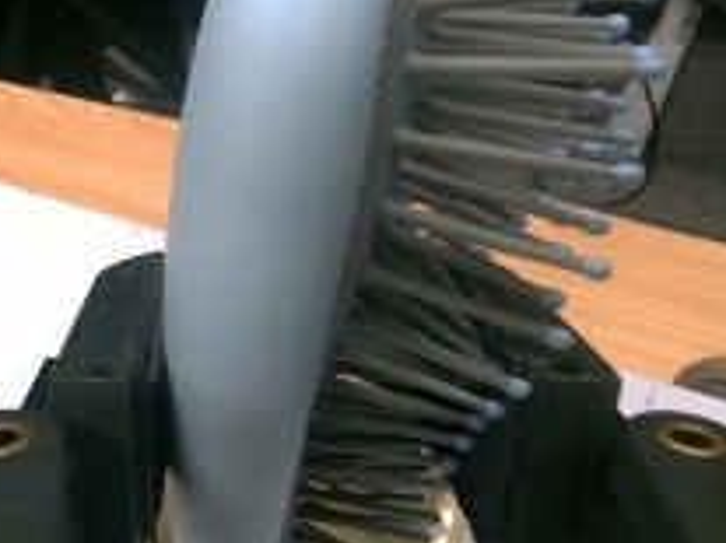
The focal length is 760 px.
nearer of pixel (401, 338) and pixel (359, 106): pixel (359, 106)
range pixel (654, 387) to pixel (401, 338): 23.8 centimeters
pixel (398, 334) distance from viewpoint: 9.0 centimeters
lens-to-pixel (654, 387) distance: 30.2 centimeters
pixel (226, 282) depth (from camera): 7.0 centimeters
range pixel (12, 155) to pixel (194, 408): 43.9 centimeters
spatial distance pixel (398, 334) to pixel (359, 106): 3.3 centimeters
